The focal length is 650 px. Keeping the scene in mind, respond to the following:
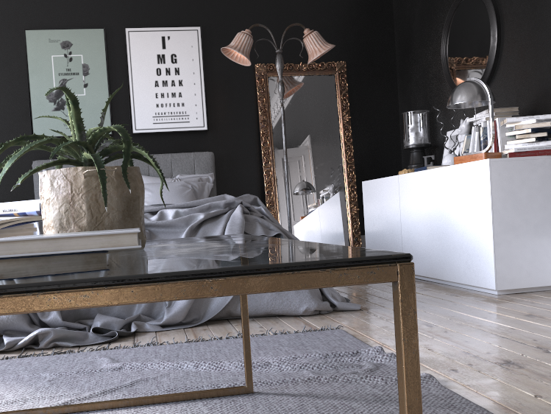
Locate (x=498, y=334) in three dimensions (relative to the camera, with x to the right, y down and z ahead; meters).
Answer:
(1.04, 0.59, 3.06)

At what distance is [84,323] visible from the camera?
371cm

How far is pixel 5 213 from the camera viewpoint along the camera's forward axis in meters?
1.71

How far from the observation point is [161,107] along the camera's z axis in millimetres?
6661

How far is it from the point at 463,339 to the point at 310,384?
3.24 feet

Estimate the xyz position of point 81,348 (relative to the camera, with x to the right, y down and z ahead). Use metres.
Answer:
(-1.00, 0.73, 3.28)

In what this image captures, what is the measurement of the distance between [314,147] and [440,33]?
1.65m

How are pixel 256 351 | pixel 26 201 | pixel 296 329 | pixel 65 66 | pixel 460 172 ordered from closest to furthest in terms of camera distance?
pixel 26 201 < pixel 256 351 < pixel 296 329 < pixel 460 172 < pixel 65 66

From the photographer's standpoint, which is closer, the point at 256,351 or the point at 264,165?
the point at 256,351

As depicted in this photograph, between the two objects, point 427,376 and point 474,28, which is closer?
point 427,376

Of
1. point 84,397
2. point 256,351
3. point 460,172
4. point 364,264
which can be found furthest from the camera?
point 460,172

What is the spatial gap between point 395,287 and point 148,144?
6034 millimetres

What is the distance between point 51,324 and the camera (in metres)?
3.54

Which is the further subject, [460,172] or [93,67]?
[93,67]

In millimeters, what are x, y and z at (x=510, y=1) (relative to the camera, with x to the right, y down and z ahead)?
(1765, -1541, 5080)

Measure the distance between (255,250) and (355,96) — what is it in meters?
6.19

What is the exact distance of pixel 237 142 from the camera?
22.5 feet

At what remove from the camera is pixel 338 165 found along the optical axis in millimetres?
6959

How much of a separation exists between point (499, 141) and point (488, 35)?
1.14m

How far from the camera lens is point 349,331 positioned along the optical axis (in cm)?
334

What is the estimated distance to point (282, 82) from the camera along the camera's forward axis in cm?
627

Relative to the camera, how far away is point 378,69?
7.20m

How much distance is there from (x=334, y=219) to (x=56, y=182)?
5576 millimetres
